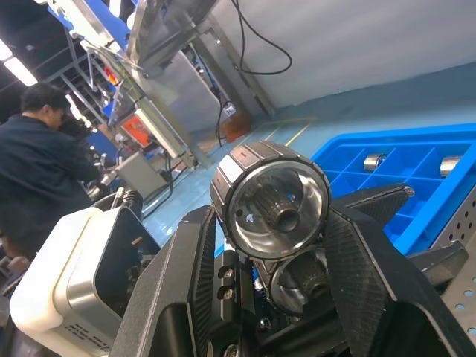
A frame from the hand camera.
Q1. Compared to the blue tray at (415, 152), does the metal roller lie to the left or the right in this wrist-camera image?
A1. left

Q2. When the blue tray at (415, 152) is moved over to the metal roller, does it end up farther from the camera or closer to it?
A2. closer

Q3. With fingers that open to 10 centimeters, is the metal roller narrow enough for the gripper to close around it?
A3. yes

